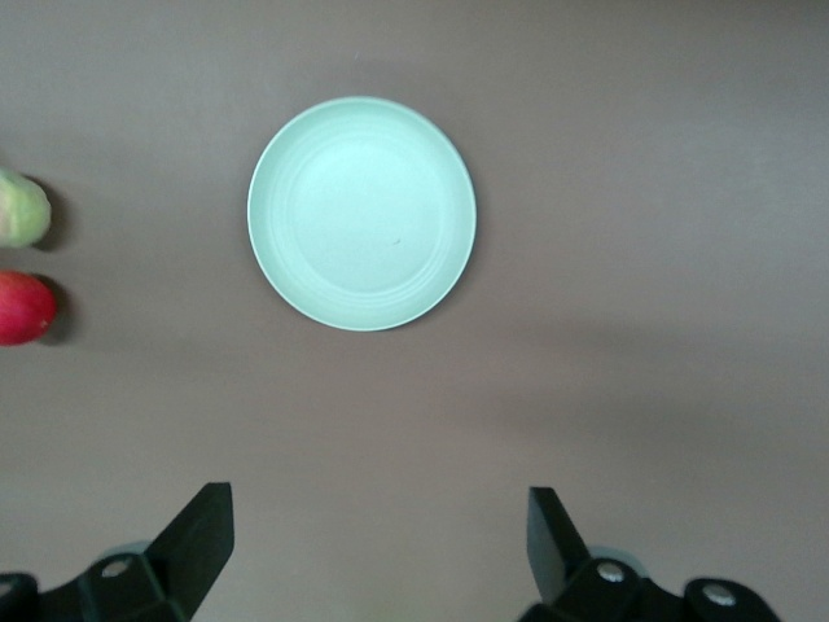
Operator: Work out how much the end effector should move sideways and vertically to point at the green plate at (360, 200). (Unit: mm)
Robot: Left: 44 mm, up: 133 mm.
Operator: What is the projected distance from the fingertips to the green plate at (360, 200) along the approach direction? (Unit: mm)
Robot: About 366 mm.
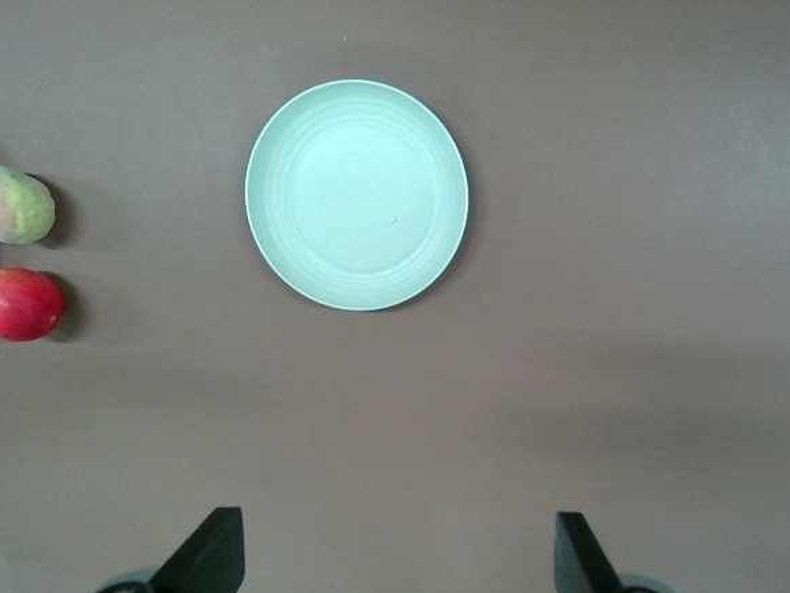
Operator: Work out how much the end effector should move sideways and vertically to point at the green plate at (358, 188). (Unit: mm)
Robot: Left: 70 mm, up: 159 mm.
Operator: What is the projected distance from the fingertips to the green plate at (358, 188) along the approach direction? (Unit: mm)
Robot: About 409 mm.
